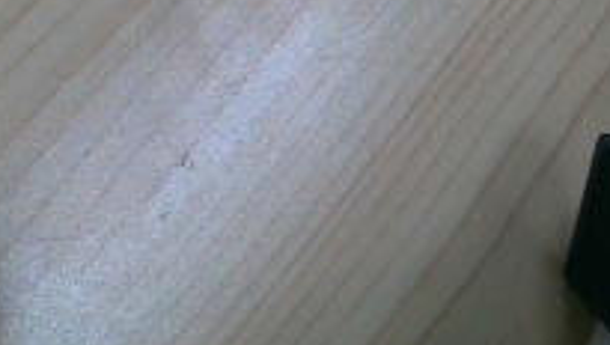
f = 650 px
The spot at pixel 37,87 is at a depth of 104 millimeters.
The distance between the lens and the spot at pixel 373,132 is 110 millimeters.
Seen from the camera, the spot at pixel 227,289 lies at a depth of 97 millimeters.
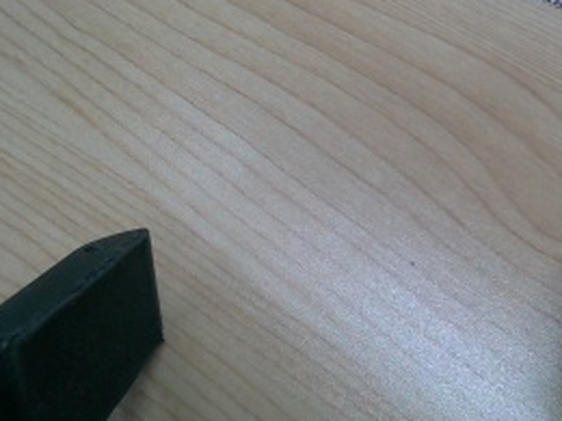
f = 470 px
The spot at pixel 502,33 is at a depth of 127 millimeters.
The distance between the lens and the spot at pixel 511,316 is 91 millimeters.
Seen from the camera, the spot at pixel 405,350 lies at a depth of 91 millimeters.
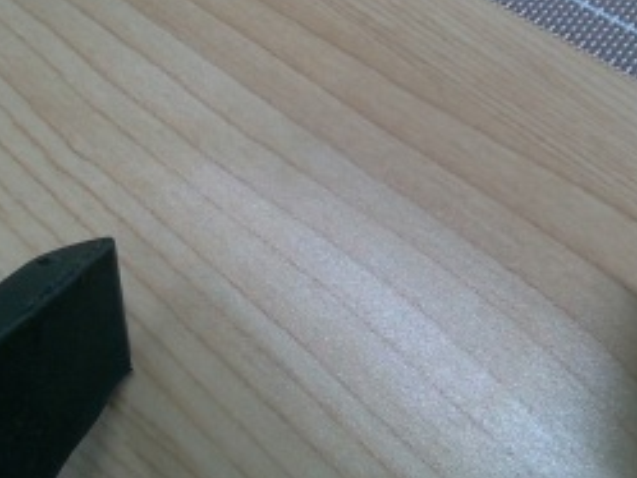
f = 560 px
The spot at pixel 257,277 is at a depth of 103 millimeters.
The distance between the lens and the spot at pixel 290,162 is 113 millimeters.
Seen from the camera, the spot at pixel 70,318 lies at a depth of 71 millimeters.
